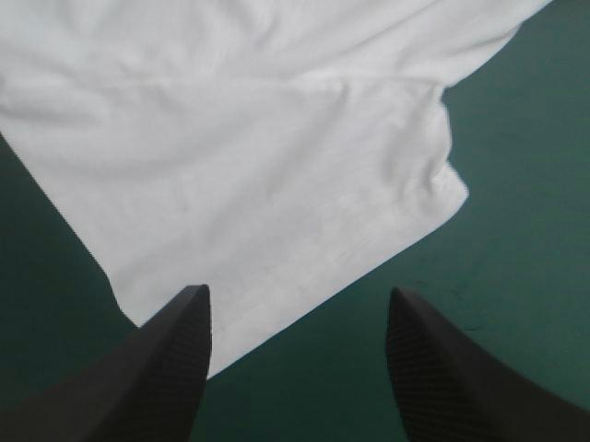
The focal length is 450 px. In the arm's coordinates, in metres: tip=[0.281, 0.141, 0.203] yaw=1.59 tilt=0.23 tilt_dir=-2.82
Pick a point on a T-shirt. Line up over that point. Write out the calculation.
T-shirt: pixel (257, 138)
Spot straight below the gripper: (312, 229)
Gap right in the picture ≈ -0.029 m
Gap up in the picture ≈ 0.047 m
Picture right, in the arm's axes = (cos(yaw), sin(yaw)) = (cos(1.59), sin(1.59)) = (-0.019, 1.000)
Picture up, in the arm's axes = (-sin(yaw), cos(yaw)) = (-1.000, -0.019)
Move = gap right × picture right + gap up × picture up = -0.029 × (-0.019, 1.000) + 0.047 × (-1.000, -0.019) = (-0.046, -0.030) m
New position = tip + move = (0.281, 0.141) + (-0.046, -0.030) = (0.235, 0.111) m
Length of the move = √((-0.046)² + (-0.030)²) = 0.055 m
Already lined up (within 0.02 m)? 0.055 ≥ 0.02, so no
